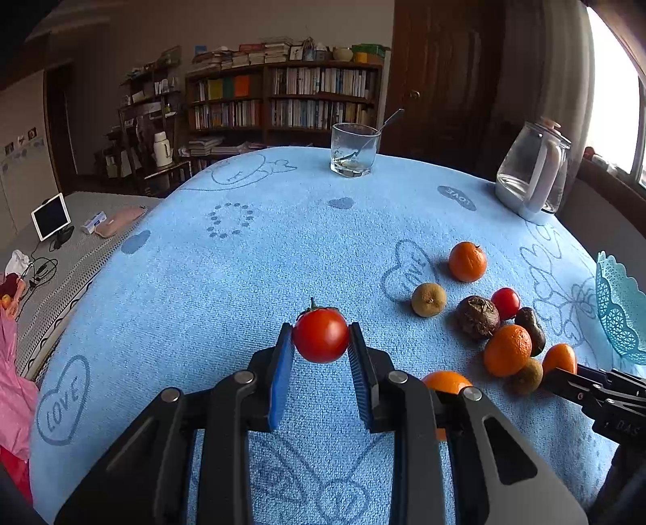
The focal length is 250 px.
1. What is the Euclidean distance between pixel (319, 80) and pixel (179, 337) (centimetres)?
183.2 centimetres
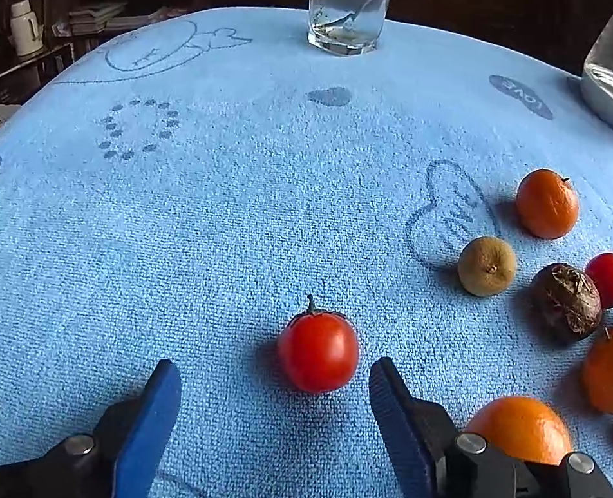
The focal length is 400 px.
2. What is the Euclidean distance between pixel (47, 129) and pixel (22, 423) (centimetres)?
18.3 centimetres
